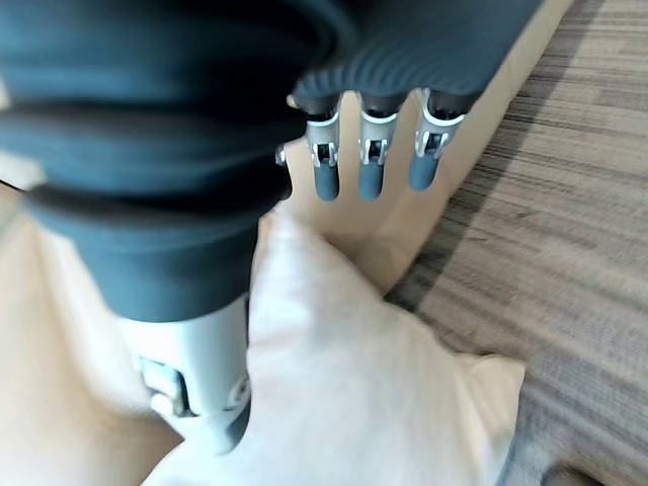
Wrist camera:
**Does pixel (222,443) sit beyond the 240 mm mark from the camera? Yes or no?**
No

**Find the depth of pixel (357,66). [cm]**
6.9 cm

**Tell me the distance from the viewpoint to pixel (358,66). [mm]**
69 mm

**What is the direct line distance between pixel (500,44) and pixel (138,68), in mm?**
72 mm

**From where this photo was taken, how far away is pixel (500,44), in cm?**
6.9 cm

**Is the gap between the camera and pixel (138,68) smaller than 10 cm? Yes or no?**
Yes

